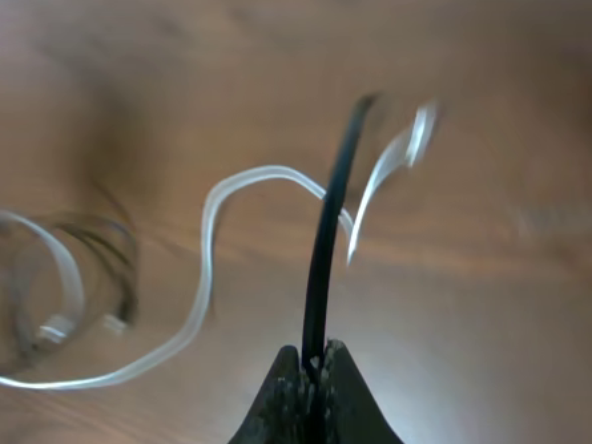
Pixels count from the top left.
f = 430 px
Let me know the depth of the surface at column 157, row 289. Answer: about 421 mm
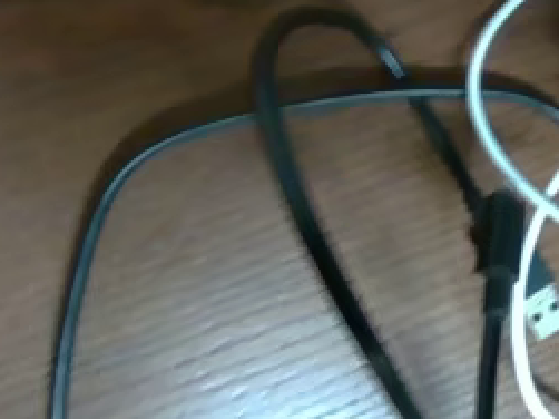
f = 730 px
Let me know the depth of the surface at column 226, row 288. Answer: about 200 mm
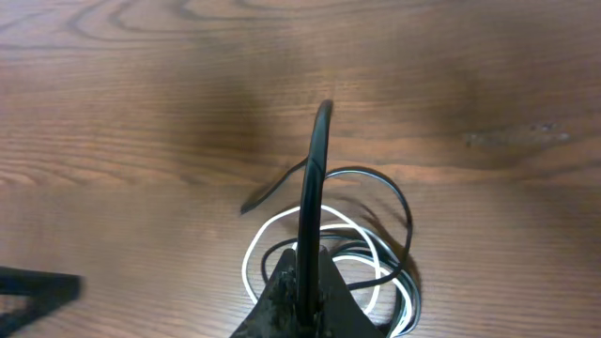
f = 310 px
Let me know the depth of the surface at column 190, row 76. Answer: about 387 mm
